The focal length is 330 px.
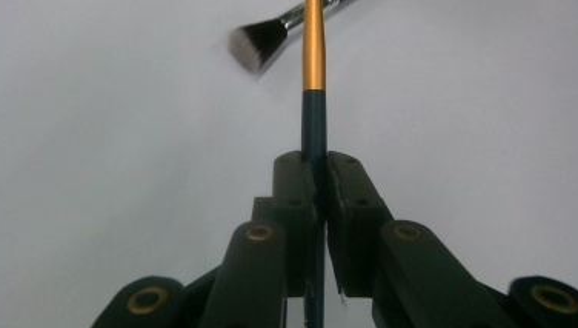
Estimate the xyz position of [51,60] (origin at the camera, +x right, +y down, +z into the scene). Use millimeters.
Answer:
(-127, -55, 174)

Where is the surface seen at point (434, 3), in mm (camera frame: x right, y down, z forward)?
(101, -112, 232)

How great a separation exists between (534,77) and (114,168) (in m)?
0.265

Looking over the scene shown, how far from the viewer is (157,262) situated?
0.496 ft

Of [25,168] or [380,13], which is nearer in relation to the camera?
[25,168]

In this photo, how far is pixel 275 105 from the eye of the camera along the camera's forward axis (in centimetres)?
18.7

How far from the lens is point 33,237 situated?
14.6cm

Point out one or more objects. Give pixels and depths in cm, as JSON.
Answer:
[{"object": "orange-tipped brush", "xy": [312, 90], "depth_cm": 9.3}]

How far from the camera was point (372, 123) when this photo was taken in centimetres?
19.3

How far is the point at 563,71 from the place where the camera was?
23.1cm

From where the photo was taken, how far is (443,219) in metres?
0.181

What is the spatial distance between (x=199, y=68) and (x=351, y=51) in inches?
3.67

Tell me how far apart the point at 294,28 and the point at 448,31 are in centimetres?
11.0

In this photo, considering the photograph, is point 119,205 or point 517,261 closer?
point 119,205

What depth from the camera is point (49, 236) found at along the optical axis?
14.7cm

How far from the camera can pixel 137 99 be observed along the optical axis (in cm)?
17.5

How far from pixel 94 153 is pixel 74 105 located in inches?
1.15

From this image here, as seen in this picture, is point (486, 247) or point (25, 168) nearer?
point (25, 168)
